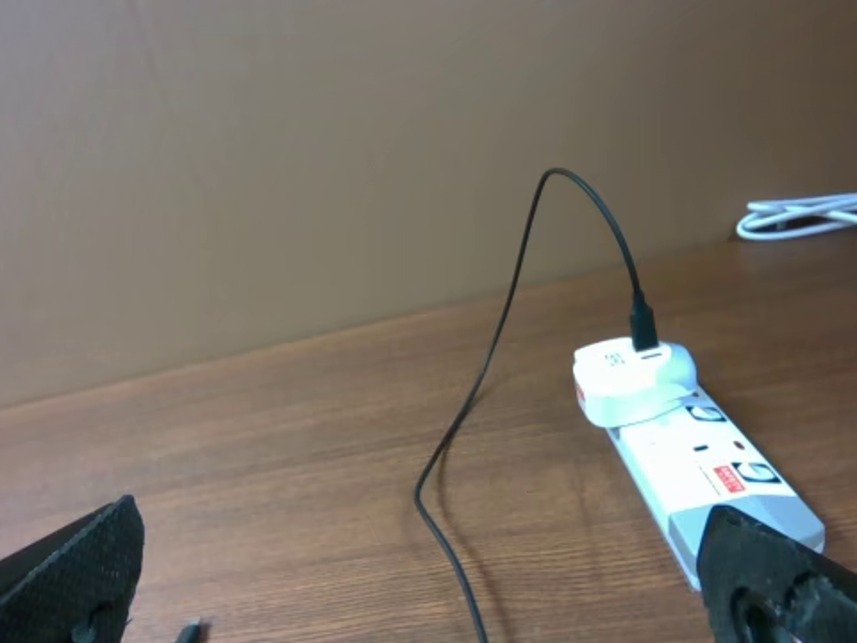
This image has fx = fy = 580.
Q1. Which direction and how far sideways to align the fingertips with the socket @ <693, 467>?
A) 0.142 meters right
B) 0.142 meters left
A1. A

Q2. How much further along its pointing direction must the tool tip go to reach the level of the socket @ <693, 467>?
A) 0.801 meters
B) 0.372 meters
C) 0.173 meters
D) 0.080 meters
A2. C

